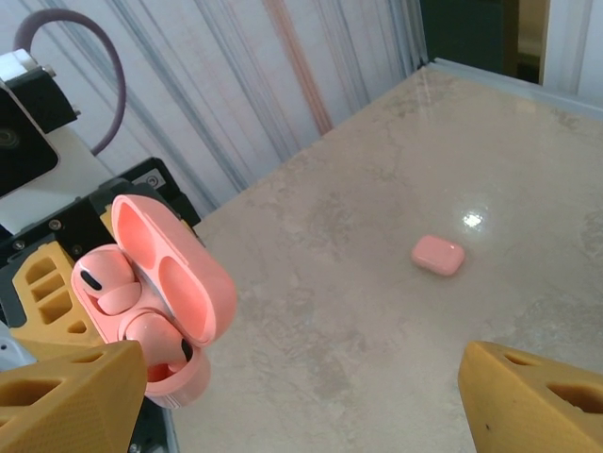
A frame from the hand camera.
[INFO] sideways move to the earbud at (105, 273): 6 centimetres to the left
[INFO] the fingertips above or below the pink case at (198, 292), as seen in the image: below
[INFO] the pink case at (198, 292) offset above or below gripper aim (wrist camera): 1 centimetre up
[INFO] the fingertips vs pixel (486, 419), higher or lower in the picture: higher
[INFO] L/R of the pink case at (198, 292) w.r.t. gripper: left
